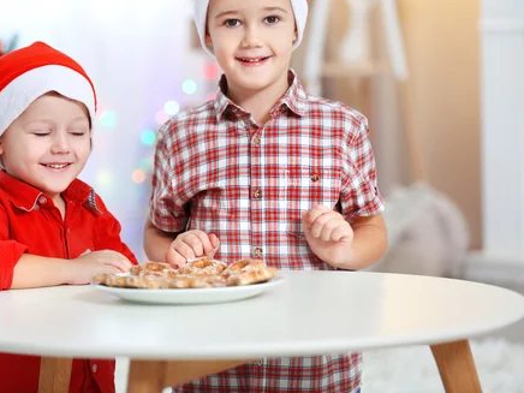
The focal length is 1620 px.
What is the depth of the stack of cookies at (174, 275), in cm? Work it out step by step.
Edges: (96, 275), (276, 275)
True span ≈ 21.2 cm
Span in the image = 276 − 96 = 180 px
Depth = focal length × true span / span in the image = 1620 × 21.2 / 180 = 190.8 cm
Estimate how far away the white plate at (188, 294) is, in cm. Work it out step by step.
Edges: (94, 287), (282, 280)
True span ≈ 21.6 cm
Span in the image = √((282 − 94)² + (287 − 280)²) = 188 px
Depth = focal length × true span / span in the image = 1620 × 21.6 / 188 = 186.1 cm
